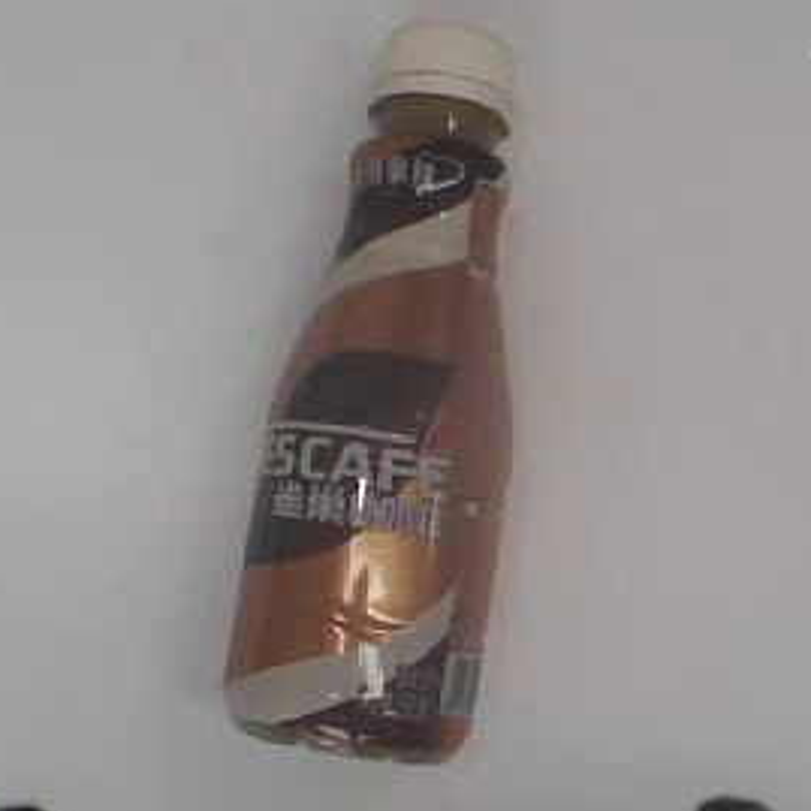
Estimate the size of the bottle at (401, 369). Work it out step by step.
Real size ≈ 16.1 cm
Edge pixels: (340, 752), (456, 28)
Size in pixels = √((456 - 340)² + (752 - 28)²) = 733 px
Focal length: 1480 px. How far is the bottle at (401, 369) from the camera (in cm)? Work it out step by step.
Depth = focal length · real size / size in pixels = 1480 · 16.1 / 733 = 32.5 cm
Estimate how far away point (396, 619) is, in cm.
31.1
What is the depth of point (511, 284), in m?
0.371
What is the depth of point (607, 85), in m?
0.373
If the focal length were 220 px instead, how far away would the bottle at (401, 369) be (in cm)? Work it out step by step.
Depth = focal length · real size / size in pixels = 220 · 16.1 / 733 = 4.8 cm
